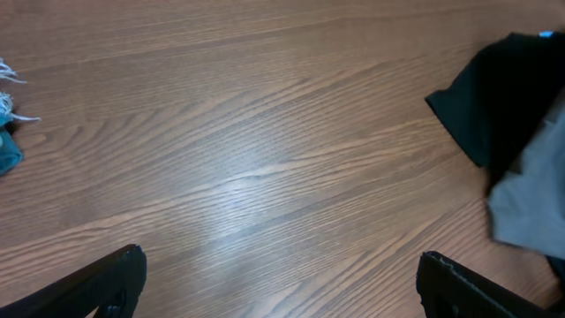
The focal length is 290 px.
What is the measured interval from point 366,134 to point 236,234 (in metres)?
0.26

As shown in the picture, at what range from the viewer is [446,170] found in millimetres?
495

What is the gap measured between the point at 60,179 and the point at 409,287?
1.602 ft

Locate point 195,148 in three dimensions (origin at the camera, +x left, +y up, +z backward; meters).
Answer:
(0.120, 0.015, -0.391)

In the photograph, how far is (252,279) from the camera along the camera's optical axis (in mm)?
367

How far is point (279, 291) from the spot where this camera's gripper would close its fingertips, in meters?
0.31

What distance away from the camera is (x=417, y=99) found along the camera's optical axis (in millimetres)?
520

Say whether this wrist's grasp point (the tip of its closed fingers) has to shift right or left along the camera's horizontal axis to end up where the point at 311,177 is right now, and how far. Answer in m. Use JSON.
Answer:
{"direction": "right", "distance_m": 0.042}

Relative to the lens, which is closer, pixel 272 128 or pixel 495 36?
pixel 272 128

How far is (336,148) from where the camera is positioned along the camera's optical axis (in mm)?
449

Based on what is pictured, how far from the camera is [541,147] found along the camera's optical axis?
1.552 ft

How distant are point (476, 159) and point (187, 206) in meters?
0.50

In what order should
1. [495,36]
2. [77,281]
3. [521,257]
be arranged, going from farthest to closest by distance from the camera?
[495,36]
[521,257]
[77,281]

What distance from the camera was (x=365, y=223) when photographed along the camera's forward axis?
0.43 meters

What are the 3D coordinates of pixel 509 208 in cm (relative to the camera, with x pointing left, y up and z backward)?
(-39.5, -8.6, -49.5)

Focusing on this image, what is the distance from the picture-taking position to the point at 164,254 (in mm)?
348

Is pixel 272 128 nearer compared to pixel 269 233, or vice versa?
pixel 269 233

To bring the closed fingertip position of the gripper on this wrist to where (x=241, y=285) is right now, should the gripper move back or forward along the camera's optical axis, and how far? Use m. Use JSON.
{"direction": "forward", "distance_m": 0.267}

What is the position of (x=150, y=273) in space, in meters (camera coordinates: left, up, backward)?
(0.158, -0.135, -0.339)

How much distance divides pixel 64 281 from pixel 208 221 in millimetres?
313

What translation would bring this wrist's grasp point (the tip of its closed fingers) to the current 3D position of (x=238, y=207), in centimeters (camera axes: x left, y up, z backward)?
(5.9, -3.0, -29.1)

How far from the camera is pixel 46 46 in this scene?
0.37 m

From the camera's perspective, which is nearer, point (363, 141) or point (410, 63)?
point (363, 141)

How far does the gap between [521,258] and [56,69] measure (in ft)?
2.53

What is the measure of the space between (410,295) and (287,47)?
0.43 metres

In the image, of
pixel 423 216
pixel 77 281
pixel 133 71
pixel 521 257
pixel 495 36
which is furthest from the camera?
pixel 495 36

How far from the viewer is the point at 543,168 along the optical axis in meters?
0.50
